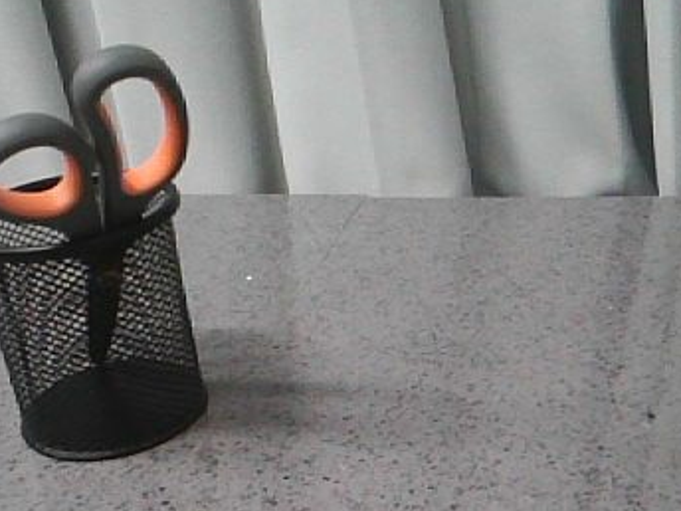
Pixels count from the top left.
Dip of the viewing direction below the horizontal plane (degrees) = 22
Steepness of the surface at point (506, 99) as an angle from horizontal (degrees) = 88
